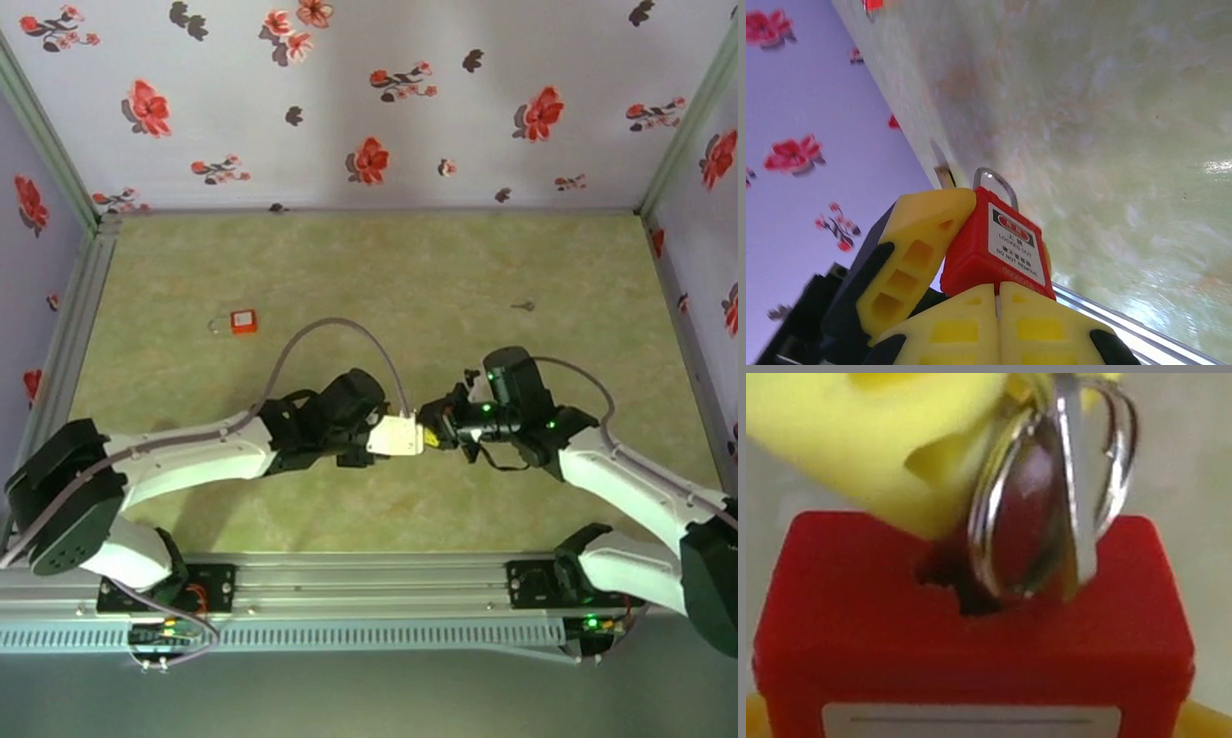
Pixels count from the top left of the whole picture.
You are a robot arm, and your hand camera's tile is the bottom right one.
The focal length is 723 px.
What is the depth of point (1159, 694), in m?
0.061
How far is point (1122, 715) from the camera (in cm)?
6.2
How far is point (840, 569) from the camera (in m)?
0.070
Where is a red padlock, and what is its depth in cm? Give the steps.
Position in the image: (974, 720)
Opposite edges: (768, 706), (1177, 711)
Apparent size = √((1177 − 768)² + (711 − 706)²) = 409 px
True size ≈ 3.6 cm
Distance from the camera = focal length × true size / apparent size = 723 × 3.6 / 409 = 6.4 cm
